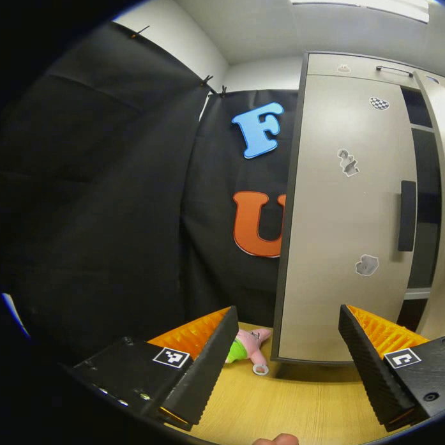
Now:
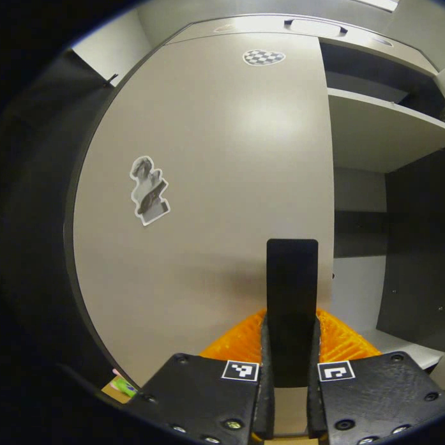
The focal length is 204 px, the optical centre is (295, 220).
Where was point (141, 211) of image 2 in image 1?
[345, 171]
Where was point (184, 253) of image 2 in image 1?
[365, 188]
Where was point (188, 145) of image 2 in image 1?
[362, 148]
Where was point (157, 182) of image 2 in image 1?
[352, 160]
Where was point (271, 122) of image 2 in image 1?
[392, 142]
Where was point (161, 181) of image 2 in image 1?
[354, 160]
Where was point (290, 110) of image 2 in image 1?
[398, 137]
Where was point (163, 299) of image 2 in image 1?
[353, 208]
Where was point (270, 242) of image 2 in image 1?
[402, 182]
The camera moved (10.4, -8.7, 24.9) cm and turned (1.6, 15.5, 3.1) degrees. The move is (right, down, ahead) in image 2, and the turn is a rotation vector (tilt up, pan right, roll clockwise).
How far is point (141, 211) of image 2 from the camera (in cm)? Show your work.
Same point in image 1: (345, 171)
Lens distortion: too large to triangulate
Depth ≈ 12.3 cm
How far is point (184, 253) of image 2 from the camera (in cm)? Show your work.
Same point in image 1: (365, 188)
Lens distortion: too large to triangulate
Depth ≈ 12.9 cm
